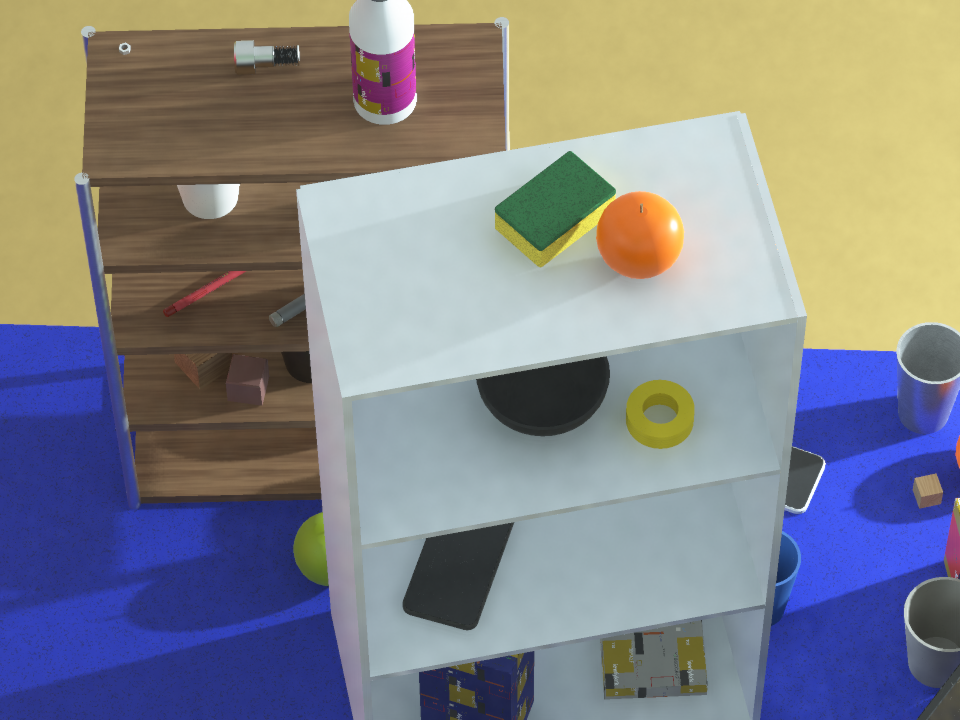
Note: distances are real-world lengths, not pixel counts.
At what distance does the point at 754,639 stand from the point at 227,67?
74.5 centimetres

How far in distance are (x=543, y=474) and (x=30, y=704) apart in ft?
2.314

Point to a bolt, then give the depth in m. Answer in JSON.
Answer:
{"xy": [261, 56], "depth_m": 3.463}

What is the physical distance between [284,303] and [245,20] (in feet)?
5.267

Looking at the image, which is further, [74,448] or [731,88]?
[731,88]

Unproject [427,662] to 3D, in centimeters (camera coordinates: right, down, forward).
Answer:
(-4.9, 28.0, 351.0)

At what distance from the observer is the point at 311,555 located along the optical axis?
3792mm

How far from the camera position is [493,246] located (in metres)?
3.178

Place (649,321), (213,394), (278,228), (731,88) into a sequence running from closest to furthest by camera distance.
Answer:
(649,321), (278,228), (213,394), (731,88)

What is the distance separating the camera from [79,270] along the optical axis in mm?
4998

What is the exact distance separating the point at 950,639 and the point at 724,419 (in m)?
0.547

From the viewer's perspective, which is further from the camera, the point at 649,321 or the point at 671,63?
the point at 671,63

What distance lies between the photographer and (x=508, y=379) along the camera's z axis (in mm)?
3384

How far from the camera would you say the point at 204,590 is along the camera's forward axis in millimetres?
3839

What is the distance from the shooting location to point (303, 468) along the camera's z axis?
3.902m

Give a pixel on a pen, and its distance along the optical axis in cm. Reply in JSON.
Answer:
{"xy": [201, 292], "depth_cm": 367.7}

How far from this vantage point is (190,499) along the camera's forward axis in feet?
12.766

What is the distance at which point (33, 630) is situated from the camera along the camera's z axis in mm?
3816

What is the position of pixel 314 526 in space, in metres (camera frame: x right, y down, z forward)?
(-0.166, 0.167, 3.801)
